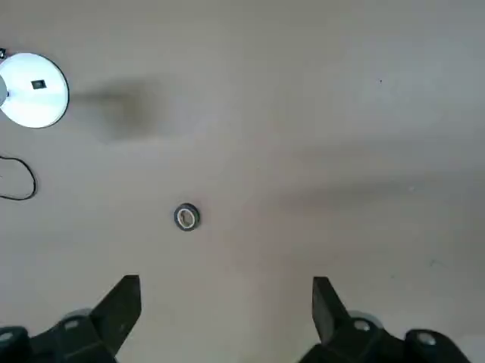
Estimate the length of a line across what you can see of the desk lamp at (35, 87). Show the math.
Actual size ≈ 13.9 cm
Edges: (35, 54), (35, 128)
Apparent size = 128 − 54 = 74 px
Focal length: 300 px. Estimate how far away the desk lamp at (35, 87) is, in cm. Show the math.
Depth = focal length × actual size ÷ apparent size = 300 × 13.9 ÷ 74 = 56.4 cm
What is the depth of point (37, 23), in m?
0.548
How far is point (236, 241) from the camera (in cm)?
61.7
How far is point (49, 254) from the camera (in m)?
0.634
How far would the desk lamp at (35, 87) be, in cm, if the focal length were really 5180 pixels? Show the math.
Depth = focal length × actual size ÷ apparent size = 5180 × 13.9 ÷ 74 = 973.0 cm
